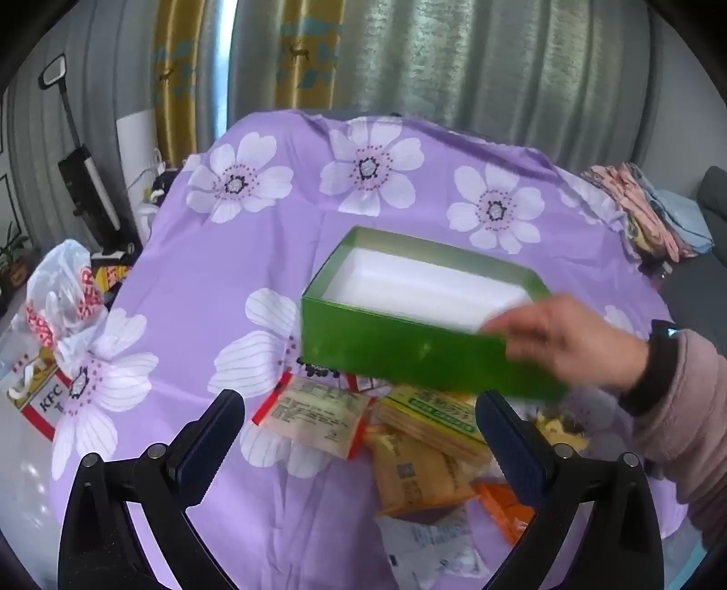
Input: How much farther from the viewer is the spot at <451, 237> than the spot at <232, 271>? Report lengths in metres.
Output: 0.164 m, approximately.
